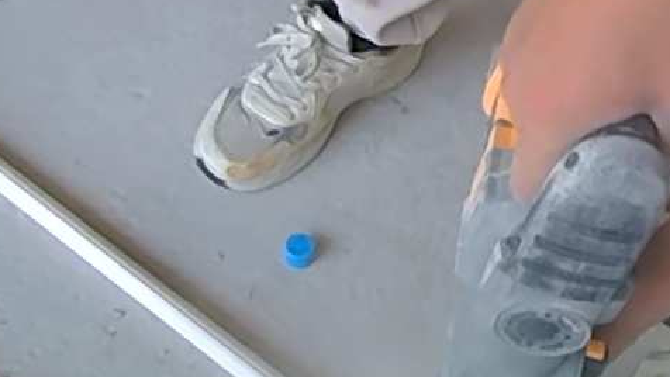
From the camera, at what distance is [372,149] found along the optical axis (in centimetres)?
87.4

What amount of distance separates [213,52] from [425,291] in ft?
1.20

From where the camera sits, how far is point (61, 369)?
704mm

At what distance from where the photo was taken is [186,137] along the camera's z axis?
85.7 centimetres

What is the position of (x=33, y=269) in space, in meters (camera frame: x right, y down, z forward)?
(-0.277, 0.074, 0.762)

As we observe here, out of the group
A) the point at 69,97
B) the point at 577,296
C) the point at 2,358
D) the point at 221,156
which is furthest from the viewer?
the point at 69,97

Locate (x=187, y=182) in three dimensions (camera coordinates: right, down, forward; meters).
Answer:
(-0.145, -0.006, 0.820)

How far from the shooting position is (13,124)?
33.70 inches

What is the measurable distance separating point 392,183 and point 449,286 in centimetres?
13.3

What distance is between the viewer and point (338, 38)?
795 mm

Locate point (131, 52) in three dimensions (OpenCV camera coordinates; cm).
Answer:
(-22.5, -15.0, 93.1)

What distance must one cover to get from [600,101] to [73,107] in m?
0.67

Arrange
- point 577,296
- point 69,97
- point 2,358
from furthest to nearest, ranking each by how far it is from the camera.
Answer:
point 69,97 > point 2,358 > point 577,296

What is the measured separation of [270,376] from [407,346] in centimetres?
13.2

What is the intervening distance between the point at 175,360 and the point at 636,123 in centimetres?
49.3

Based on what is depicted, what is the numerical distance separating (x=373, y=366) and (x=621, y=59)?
0.46 metres

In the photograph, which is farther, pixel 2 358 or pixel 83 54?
pixel 83 54

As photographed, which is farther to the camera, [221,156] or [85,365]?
[221,156]

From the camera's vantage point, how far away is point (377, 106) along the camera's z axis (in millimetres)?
915

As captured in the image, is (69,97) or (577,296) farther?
(69,97)

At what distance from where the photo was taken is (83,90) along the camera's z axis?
2.925 ft

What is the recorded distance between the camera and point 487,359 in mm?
451

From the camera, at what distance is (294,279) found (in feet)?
2.55
